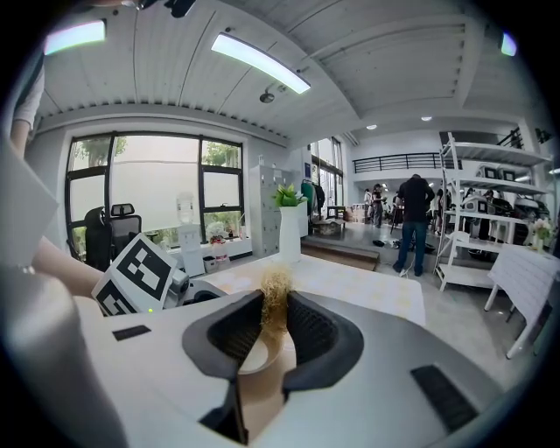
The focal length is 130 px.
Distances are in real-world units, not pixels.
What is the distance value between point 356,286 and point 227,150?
10.304 ft

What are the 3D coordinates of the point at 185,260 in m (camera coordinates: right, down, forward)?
(-1.399, 0.512, 1.754)

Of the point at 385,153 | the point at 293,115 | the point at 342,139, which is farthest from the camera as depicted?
the point at 342,139

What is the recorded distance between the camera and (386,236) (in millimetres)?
2548

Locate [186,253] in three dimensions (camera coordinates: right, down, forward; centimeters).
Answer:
(-136.8, 40.3, 176.9)

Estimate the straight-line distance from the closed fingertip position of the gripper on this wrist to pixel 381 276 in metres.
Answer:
0.454

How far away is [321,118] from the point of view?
2.143 meters

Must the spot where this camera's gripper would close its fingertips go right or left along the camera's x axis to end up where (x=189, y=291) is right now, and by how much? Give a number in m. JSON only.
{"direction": "left", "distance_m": 0.119}

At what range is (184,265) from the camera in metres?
1.761

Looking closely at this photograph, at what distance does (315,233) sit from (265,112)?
299.6cm

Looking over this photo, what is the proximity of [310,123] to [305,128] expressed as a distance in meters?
0.200

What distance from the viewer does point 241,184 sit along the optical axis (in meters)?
2.790

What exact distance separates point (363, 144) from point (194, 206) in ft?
23.251

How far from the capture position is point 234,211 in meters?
2.811

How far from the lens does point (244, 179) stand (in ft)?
8.950

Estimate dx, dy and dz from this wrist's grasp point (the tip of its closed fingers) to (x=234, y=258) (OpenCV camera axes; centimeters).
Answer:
(-84.9, 58.6, 244.4)

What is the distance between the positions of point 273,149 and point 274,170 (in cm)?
86.7

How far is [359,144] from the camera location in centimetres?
506.3

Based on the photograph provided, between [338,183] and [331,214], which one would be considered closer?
[331,214]

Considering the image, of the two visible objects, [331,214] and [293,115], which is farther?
[331,214]

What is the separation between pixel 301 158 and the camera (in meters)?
3.613

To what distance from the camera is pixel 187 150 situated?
6.581ft

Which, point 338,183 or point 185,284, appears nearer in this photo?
point 185,284

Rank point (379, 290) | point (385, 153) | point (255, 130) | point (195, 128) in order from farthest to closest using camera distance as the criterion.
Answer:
point (385, 153), point (255, 130), point (195, 128), point (379, 290)

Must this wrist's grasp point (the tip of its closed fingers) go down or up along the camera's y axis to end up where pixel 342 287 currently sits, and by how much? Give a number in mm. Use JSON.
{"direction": "down", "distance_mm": 122}

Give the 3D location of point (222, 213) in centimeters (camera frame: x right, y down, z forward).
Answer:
(-112.4, -28.8, 263.0)

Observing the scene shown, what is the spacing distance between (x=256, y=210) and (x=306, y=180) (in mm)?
2014
